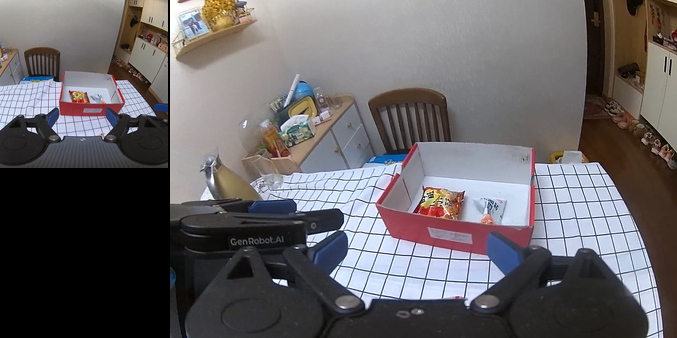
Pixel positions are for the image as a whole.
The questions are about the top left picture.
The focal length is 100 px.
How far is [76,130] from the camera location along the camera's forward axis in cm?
37.8

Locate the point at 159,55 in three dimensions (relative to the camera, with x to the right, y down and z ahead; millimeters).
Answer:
(1632, -636, 1559)

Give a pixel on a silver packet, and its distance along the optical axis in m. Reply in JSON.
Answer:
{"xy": [96, 99], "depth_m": 0.503}

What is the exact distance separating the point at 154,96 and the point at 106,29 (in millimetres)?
1817

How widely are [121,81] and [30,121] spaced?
2.366 feet

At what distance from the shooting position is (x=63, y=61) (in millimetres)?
1218

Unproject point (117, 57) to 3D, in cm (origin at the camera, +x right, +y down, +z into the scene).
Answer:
(106.1, -84.8, 289.4)

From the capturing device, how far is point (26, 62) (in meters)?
1.024

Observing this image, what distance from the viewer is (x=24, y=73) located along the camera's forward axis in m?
1.127

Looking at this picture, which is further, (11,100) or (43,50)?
(43,50)

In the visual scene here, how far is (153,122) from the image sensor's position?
7.1 centimetres

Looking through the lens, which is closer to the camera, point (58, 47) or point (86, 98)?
point (86, 98)

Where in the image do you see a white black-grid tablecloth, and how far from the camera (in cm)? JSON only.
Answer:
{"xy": [19, 98], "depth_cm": 45.0}

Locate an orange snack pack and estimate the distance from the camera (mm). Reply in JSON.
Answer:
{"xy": [79, 97], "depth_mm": 462}

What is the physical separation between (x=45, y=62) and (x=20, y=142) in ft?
3.878

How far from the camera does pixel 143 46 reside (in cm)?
195.2

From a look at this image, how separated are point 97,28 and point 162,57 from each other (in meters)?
1.556

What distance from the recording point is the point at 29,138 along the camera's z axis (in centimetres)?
5.2

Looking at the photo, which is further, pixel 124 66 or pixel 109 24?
pixel 124 66

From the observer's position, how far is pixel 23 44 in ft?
2.943
